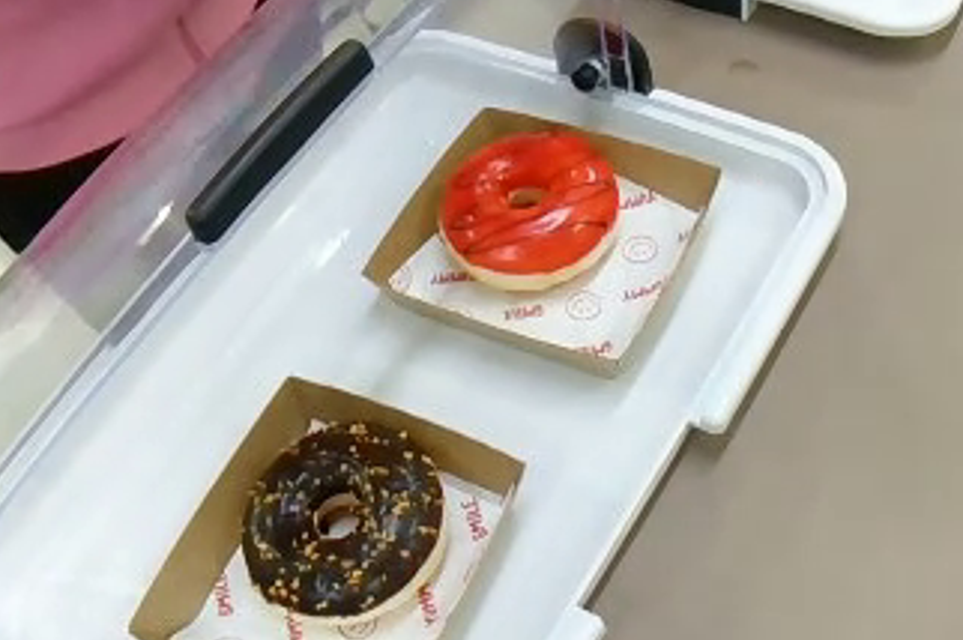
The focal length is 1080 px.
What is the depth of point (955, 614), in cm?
43.5
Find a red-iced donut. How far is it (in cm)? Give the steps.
Location: (530, 210)
Endpoints: (441, 209), (617, 209)
Span in the image = 617 - 441 = 176 px
Real span ≈ 8.9 cm
Depth = focal length * real span / span in the image = 1080 * 8.9 / 176 = 54.6 cm
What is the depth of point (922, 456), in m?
0.48
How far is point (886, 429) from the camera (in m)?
0.48
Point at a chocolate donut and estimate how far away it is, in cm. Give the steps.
Location: (345, 533)
Endpoints: (243, 521), (444, 521)
Span in the image = 444 - 243 = 201 px
Real span ≈ 9.0 cm
Depth = focal length * real span / span in the image = 1080 * 9.0 / 201 = 48.4 cm
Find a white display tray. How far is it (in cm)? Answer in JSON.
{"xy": [34, 587], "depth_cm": 49.6}
